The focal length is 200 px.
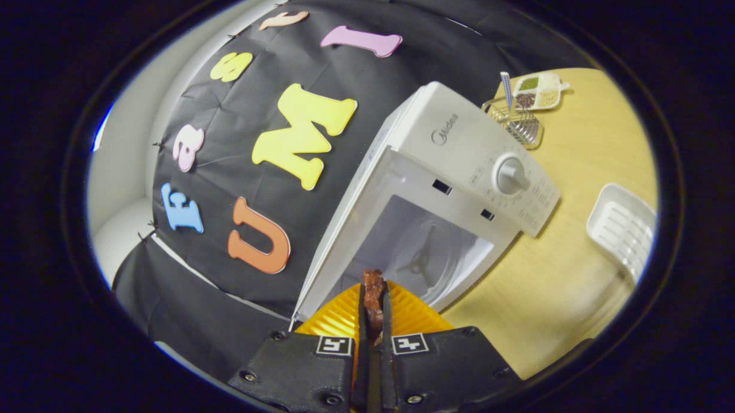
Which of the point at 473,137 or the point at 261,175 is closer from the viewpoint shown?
the point at 473,137

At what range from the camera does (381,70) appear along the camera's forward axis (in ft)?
1.619

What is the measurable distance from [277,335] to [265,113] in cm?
78.0

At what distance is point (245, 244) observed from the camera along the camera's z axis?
69.1cm

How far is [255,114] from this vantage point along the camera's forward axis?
1.871ft

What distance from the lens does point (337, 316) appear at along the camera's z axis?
9.1 cm

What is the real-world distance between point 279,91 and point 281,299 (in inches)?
41.38

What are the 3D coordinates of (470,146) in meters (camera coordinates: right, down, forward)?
(0.089, -0.059, 0.141)

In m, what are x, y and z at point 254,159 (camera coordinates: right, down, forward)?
(-0.433, -0.208, 0.622)

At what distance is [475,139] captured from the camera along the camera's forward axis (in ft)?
0.455

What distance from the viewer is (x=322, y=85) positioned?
537 mm

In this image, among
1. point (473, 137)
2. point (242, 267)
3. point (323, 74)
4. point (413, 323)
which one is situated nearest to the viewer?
point (413, 323)

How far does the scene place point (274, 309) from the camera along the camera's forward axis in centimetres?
78.1

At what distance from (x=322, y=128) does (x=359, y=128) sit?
126 mm

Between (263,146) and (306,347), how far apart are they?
29.19 inches

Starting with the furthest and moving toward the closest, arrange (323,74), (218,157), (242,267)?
(242,267) → (218,157) → (323,74)

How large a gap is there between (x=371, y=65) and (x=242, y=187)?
708 mm

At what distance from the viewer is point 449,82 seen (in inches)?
19.40

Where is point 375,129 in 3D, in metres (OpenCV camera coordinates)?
(0.027, -0.285, 0.576)

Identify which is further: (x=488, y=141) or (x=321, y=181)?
(x=321, y=181)

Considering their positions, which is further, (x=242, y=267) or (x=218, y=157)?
(x=242, y=267)

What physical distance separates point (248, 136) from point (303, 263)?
621 millimetres

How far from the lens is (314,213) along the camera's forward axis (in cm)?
66.7
